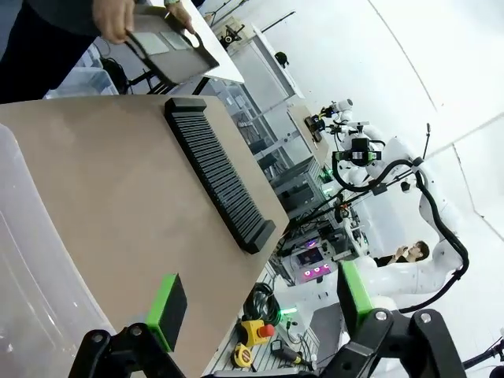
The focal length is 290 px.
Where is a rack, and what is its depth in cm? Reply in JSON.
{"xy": [218, 173], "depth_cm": 81.1}
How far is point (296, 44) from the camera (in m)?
2.909
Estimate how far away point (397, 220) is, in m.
3.043
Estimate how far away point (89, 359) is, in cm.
8.5
